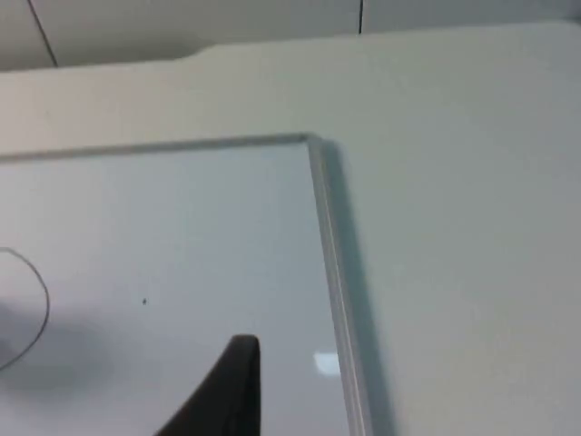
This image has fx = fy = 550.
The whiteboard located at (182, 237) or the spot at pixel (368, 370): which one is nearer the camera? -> The spot at pixel (368, 370) is closer to the camera.
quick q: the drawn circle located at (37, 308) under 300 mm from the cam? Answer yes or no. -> No.
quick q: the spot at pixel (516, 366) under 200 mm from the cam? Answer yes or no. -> No.
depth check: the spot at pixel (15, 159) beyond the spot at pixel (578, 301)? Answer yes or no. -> Yes.
